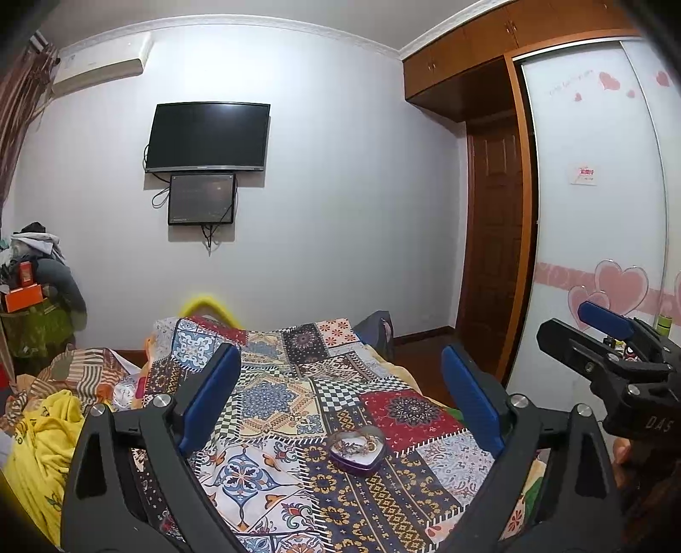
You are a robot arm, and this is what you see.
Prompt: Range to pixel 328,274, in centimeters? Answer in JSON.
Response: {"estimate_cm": 174.3}

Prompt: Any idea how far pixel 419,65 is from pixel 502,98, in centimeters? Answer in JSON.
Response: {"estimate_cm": 69.3}

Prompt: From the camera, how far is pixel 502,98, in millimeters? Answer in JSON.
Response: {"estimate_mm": 1309}

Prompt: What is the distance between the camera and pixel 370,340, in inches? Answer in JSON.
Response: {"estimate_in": 65.7}

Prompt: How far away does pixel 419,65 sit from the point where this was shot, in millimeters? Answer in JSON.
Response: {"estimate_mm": 1492}

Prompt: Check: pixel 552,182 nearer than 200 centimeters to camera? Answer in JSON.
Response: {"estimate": true}

